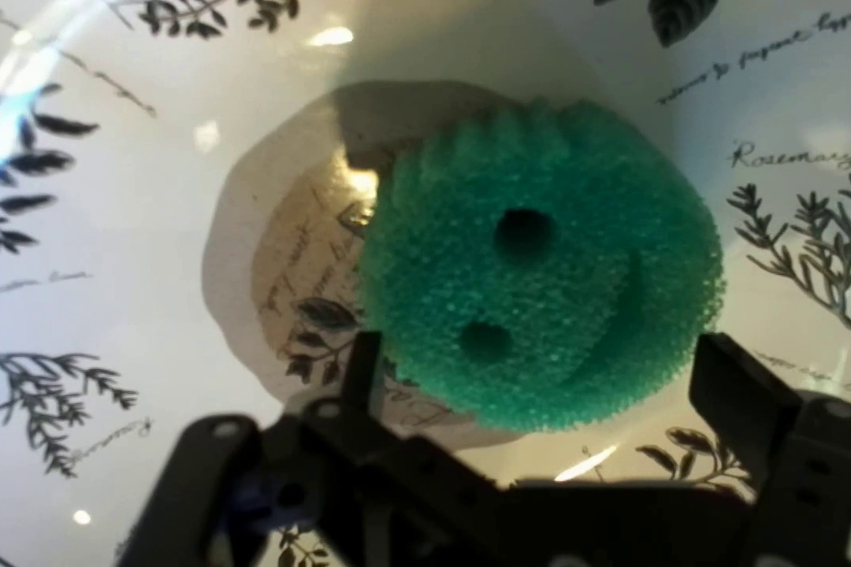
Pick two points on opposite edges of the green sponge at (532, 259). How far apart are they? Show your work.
Actual size ≈ 9.2 cm
Edge pixels: (451, 128), (625, 408)
Apparent size = sqrt((625 - 451)^2 + (408 - 128)^2) = 330 px
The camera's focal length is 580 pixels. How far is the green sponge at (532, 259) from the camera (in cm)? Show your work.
Depth = focal length * actual size / apparent size = 580 * 9.2 / 330 = 16.2 cm
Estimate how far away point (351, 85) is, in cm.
16.5
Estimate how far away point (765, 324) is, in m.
0.183
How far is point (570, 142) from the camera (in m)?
0.143
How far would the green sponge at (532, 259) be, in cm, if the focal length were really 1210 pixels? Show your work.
Depth = focal length * actual size / apparent size = 1210 * 9.2 / 330 = 33.7 cm
